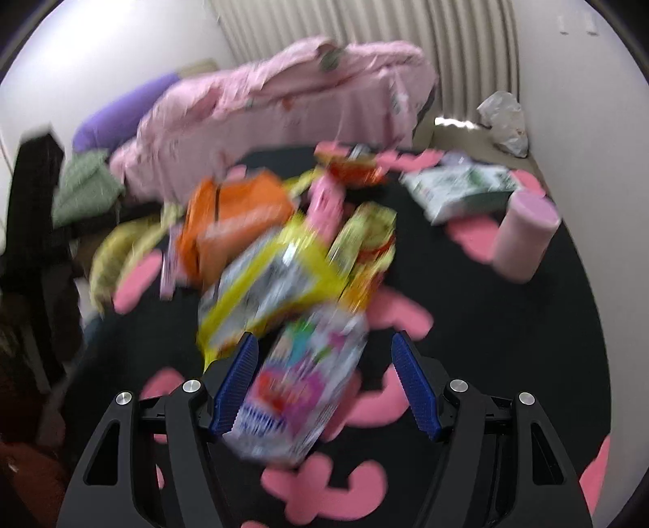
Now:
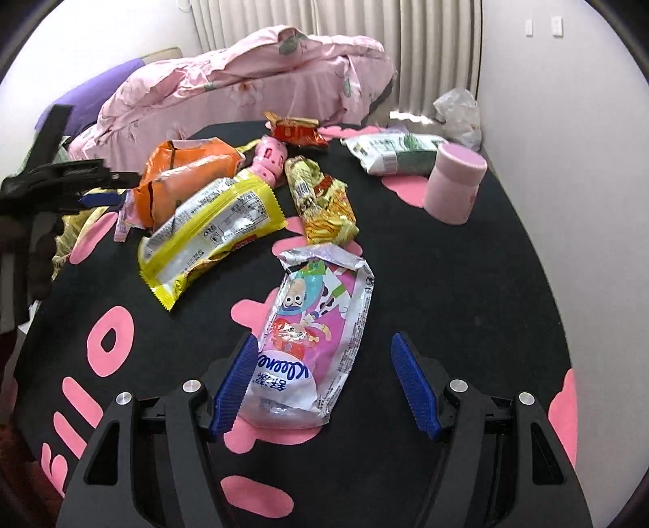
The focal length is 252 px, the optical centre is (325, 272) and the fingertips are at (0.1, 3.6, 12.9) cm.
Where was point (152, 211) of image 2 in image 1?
[199, 268]
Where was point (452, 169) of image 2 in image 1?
[524, 229]
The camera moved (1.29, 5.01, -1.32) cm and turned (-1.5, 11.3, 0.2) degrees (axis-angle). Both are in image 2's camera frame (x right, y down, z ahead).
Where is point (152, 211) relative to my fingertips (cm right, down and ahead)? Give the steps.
In image 1: (199, 268)
Lens distortion: too large to triangulate
Depth ≈ 18.3 cm
Right of the camera ≈ -15.6 cm
Down from the camera ≈ -5.5 cm
From the fingertips = (right, down, depth) − fingertips = (-15.6, -5.5, 18.3) − (0.1, 3.6, 12.9) = (-15.7, -9.1, 5.4) cm
Is that point where the fingertips would close? no
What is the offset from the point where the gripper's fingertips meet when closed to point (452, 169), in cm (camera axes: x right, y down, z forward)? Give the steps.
In image 1: (524, 229)
Lens distortion: too large to triangulate
Depth ≈ 18.2 cm
Right of the camera ≈ 10.9 cm
Down from the camera ≈ -8.8 cm
From the fingertips = (right, down, depth) − fingertips = (10.9, -8.8, 18.2) − (0.1, 3.6, 12.9) = (10.8, -12.4, 5.3) cm
Is that point where the fingertips would close? no
